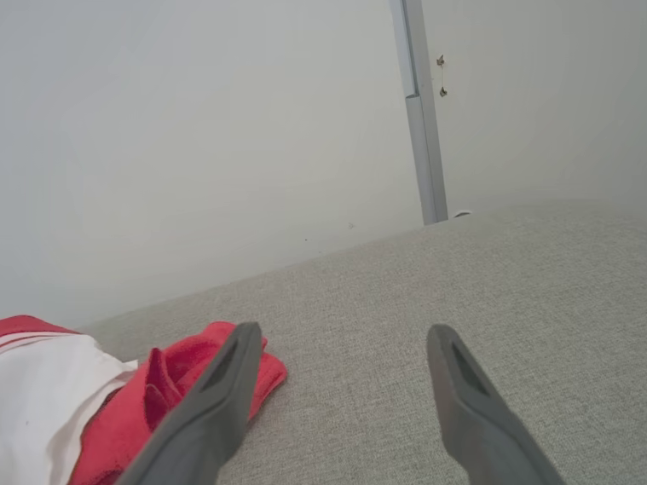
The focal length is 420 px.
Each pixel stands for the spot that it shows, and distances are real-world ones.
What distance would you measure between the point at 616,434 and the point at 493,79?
499 millimetres

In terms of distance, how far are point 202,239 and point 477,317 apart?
0.365 metres

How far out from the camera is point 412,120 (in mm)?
528

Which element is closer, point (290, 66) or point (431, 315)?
point (431, 315)

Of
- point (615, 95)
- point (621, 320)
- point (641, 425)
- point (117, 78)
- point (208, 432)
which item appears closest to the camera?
point (208, 432)

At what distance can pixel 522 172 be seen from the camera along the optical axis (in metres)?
0.615

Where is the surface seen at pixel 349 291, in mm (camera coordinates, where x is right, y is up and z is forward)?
(19, -37, 320)

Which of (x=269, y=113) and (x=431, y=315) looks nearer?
(x=431, y=315)

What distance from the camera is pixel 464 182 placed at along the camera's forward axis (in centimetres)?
60.4

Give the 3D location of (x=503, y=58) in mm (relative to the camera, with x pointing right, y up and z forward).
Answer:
(235, 241, 551)

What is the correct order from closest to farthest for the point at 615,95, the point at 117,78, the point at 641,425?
the point at 641,425
the point at 117,78
the point at 615,95

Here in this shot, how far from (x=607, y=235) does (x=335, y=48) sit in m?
0.332

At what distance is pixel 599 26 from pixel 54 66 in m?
0.672

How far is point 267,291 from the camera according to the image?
0.356 m

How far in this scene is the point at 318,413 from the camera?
8.65 inches

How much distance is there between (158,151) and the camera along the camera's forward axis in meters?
0.481

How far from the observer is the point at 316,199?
1.726ft

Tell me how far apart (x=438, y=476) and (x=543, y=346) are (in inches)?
3.79

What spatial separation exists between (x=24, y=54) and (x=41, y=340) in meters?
0.358

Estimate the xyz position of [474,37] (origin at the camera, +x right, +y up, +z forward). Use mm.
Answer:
(191, 259, 535)

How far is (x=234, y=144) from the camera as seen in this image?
0.491 metres

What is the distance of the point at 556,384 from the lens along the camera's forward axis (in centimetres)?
20.0

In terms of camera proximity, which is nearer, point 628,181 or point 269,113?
point 269,113
